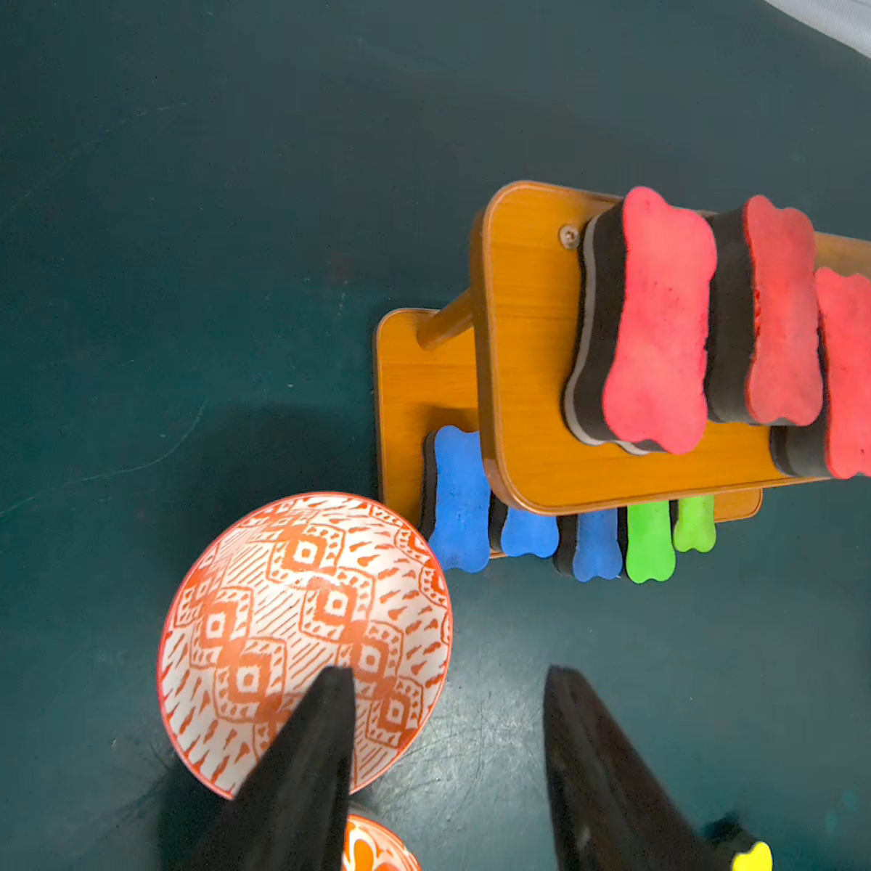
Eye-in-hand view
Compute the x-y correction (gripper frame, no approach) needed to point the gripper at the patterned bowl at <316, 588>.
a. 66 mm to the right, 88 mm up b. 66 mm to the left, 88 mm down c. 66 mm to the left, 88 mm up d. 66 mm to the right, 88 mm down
b. 66 mm to the left, 88 mm down
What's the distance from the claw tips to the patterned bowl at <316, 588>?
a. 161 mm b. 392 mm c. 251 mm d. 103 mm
a. 161 mm
